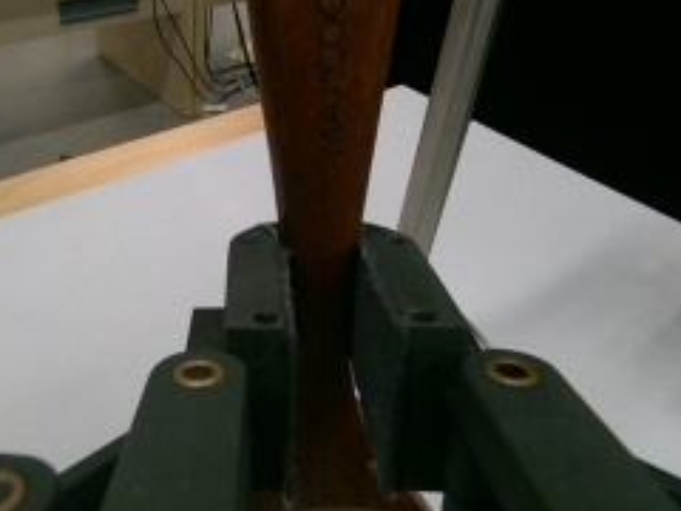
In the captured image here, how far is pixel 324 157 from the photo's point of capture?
3.46 inches

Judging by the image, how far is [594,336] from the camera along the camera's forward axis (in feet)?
1.38

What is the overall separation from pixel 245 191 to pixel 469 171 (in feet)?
0.66

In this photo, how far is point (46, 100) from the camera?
5.612 ft

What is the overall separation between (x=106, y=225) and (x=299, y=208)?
370 millimetres

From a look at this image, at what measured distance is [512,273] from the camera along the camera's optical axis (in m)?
0.46

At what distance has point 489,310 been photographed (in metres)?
0.42

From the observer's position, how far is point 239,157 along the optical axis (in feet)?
1.70

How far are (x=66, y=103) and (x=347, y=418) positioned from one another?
186.0 centimetres

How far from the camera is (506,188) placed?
544mm

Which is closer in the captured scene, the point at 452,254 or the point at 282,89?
the point at 282,89

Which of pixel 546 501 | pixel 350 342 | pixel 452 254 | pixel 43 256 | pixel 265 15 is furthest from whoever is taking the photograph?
pixel 452 254

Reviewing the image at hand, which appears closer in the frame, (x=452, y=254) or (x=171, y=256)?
(x=171, y=256)

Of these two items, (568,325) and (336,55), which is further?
(568,325)

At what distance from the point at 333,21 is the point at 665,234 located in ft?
1.69

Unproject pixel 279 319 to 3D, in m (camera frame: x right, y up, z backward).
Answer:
(-0.008, -0.008, -0.078)

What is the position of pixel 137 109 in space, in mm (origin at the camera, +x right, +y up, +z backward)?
(-600, 433, -1751)

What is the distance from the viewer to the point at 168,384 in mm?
66

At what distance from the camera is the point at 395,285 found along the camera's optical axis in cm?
8.7

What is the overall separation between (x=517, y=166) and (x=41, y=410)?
44.5 centimetres

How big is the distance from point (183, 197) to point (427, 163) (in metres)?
0.23

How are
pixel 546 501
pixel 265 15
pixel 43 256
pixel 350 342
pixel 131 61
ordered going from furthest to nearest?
pixel 131 61
pixel 43 256
pixel 350 342
pixel 265 15
pixel 546 501

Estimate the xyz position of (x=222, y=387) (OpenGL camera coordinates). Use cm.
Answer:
(-1.3, -1.4, -6.6)
